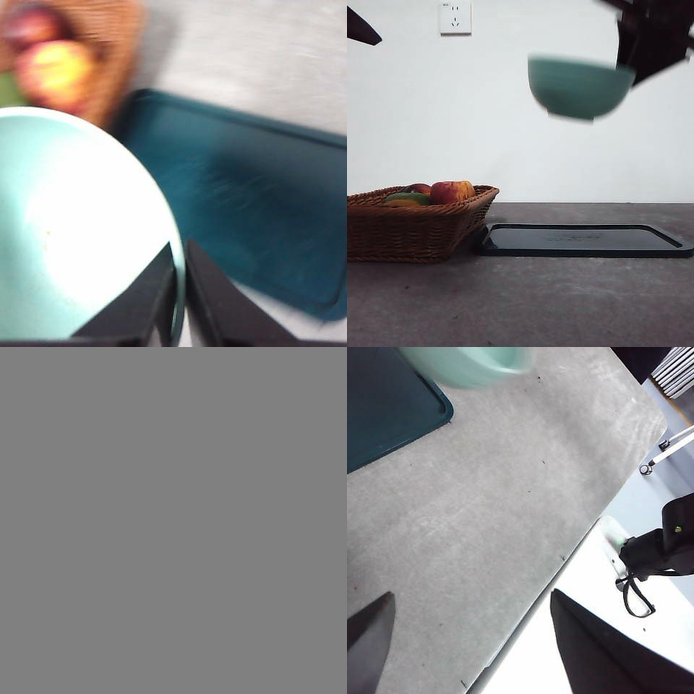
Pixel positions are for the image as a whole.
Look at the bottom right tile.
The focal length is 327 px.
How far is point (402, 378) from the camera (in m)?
0.45
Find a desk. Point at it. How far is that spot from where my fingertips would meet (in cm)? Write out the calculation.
Where the fingertips would meet: pixel (476, 599), depth ≈ 12.3 cm
Desk: pixel (454, 513), depth ≈ 39.9 cm
Ahead = object depth - fingertip depth = 39.9 - 12.3 = 27.6 cm
Right of the fingertips ≈ -2.5 cm
Down from the fingertips ≈ -3.9 cm
Distance = sqrt(ahead^2 + right^2 + down^2) = sqrt(27.6^2 + (-2.5)^2 + (-3.9)^2) = 28.0 cm
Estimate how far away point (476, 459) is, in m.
0.46
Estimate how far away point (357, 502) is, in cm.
34.6
